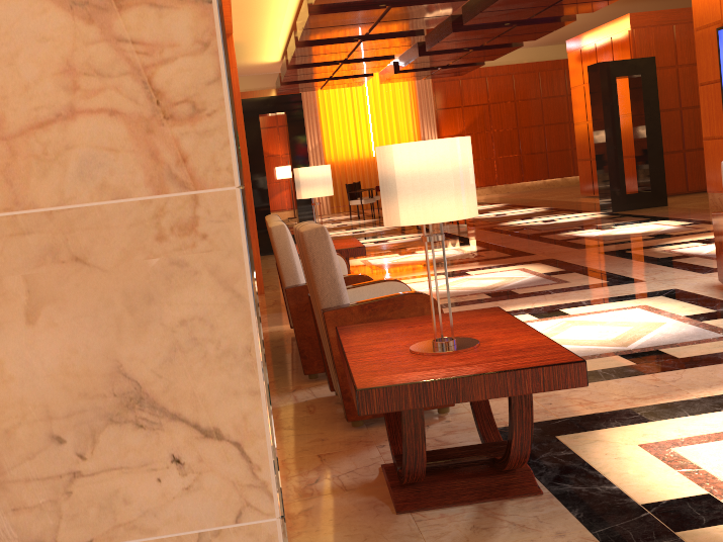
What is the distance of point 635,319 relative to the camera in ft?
19.8

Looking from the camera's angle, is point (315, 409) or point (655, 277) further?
point (655, 277)

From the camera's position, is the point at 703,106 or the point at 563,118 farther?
the point at 563,118

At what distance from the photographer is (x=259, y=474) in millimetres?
1609

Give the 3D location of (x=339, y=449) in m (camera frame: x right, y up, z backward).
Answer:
(-0.10, -0.78, -3.93)

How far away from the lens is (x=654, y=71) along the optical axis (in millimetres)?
14828

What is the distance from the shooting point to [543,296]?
24.0 ft

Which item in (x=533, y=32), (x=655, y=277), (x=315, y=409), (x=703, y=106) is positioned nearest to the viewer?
(x=315, y=409)

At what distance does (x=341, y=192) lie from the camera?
25.8 metres

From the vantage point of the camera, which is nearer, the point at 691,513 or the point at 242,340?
the point at 242,340

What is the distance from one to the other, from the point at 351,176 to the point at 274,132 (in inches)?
99.9

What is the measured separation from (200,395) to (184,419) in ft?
0.16

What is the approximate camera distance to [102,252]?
1.54m

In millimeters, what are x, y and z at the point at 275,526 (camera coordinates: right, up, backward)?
(-155, -458, -1623)

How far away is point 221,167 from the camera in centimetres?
155

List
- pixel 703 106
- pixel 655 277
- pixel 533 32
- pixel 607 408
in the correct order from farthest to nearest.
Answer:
1. pixel 533 32
2. pixel 703 106
3. pixel 655 277
4. pixel 607 408

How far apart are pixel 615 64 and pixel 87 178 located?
47.2ft

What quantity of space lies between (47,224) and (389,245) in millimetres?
12138

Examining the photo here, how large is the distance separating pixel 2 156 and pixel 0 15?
0.23 metres

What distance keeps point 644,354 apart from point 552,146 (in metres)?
22.4

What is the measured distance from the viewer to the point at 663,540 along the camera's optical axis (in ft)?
8.91

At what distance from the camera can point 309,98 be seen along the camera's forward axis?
25.4 meters

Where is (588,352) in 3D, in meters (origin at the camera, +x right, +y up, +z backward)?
(1.31, -0.47, -5.22)
